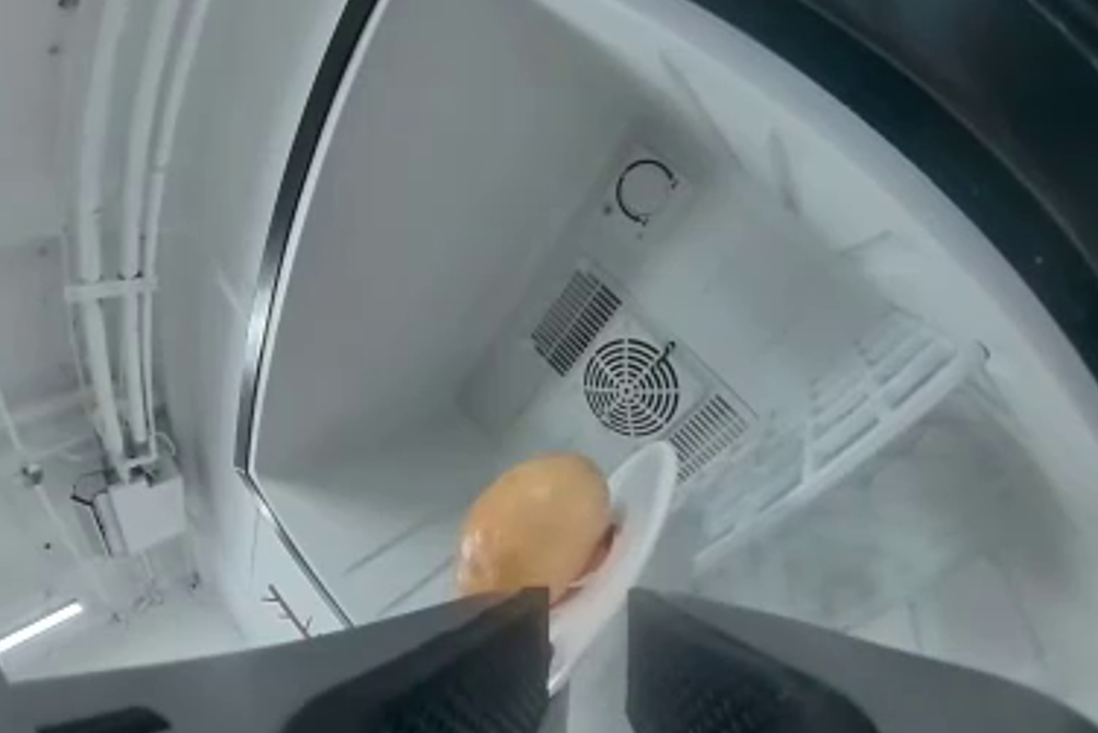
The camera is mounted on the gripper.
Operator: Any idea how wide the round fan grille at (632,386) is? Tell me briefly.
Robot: Around 7.9 cm across.
